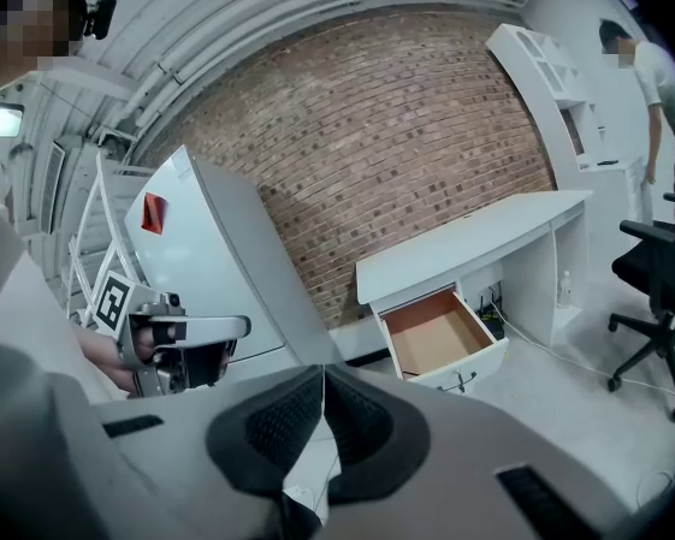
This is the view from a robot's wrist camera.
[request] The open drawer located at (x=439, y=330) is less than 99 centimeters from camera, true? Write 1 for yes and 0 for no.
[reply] 1
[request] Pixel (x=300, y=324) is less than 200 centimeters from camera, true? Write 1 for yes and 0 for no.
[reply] 1
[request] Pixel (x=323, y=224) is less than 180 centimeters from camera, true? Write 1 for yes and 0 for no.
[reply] 1
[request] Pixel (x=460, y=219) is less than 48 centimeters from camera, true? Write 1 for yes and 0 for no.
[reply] 0
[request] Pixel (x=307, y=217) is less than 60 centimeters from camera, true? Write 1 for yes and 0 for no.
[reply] 0
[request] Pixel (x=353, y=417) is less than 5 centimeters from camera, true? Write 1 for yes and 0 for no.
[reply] 0
